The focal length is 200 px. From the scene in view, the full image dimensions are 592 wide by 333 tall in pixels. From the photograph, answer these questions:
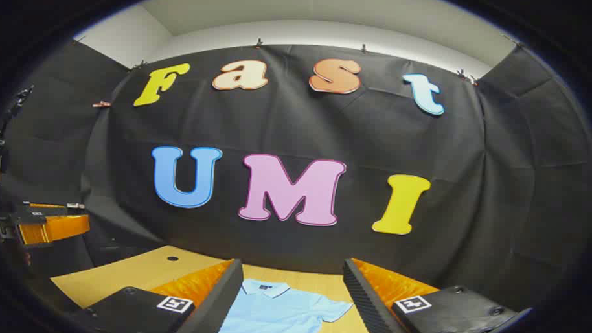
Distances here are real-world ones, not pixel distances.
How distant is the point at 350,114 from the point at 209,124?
529 mm

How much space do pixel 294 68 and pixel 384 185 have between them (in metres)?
0.615

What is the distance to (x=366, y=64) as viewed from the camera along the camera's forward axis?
65.5 cm

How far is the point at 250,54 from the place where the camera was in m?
0.682

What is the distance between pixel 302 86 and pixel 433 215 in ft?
2.643

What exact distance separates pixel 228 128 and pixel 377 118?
55.3cm

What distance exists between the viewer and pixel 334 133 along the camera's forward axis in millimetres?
683

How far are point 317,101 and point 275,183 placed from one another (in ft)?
1.230

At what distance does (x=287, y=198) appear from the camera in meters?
0.697

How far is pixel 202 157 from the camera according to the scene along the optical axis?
703 mm

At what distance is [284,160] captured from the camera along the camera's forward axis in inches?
27.28

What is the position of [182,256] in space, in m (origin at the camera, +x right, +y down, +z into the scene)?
(-0.537, 0.457, 0.707)

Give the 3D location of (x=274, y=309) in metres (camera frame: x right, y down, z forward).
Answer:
(-0.067, 0.515, 0.463)

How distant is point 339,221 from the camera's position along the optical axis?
0.695 m

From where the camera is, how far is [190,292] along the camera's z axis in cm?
7.2

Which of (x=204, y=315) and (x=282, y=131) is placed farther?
(x=282, y=131)

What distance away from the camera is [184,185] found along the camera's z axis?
726mm

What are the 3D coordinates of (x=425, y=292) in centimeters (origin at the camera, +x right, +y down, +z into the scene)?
(7.3, 7.4, 6.4)

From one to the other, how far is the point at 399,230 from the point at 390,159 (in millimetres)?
333

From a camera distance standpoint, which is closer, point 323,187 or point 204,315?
point 204,315

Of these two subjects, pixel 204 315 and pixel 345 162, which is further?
pixel 345 162
